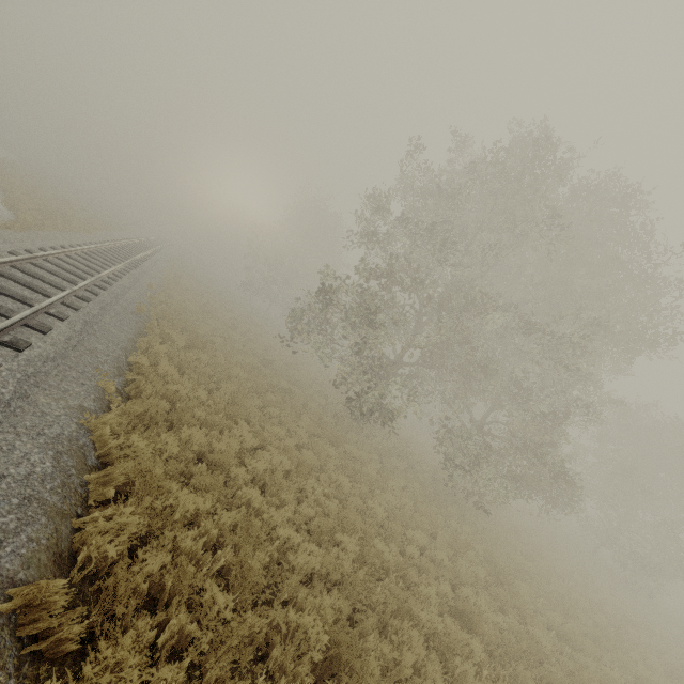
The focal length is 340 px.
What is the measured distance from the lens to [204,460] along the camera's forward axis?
739 centimetres

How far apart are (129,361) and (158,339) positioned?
96.4 inches

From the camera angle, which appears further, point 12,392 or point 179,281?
point 179,281

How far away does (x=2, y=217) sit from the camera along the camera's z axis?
1628 centimetres

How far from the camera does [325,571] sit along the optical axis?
231 inches

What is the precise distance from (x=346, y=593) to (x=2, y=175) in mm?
33535

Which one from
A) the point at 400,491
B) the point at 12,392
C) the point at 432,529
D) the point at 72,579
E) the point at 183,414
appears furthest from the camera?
the point at 400,491

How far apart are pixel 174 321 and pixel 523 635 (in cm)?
1604

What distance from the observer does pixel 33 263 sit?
10.6 metres

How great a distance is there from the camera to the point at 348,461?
1239 centimetres

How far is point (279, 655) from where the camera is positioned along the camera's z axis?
14.6 ft

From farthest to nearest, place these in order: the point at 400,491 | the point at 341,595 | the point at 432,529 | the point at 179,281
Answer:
the point at 179,281 > the point at 400,491 > the point at 432,529 > the point at 341,595

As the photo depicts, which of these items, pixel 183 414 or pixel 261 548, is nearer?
pixel 261 548

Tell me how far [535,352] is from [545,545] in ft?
41.7

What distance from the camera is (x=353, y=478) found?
11.0m

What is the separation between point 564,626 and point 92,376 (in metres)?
14.2

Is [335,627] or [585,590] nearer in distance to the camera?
[335,627]

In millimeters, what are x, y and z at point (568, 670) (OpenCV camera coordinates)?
(5241, 7620, 7930)

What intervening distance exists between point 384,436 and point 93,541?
15866mm

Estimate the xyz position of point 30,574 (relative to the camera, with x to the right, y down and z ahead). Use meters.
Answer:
(-3.14, 2.34, 3.45)

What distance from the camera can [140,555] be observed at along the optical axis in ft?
14.5

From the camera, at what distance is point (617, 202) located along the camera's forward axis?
48.8 ft
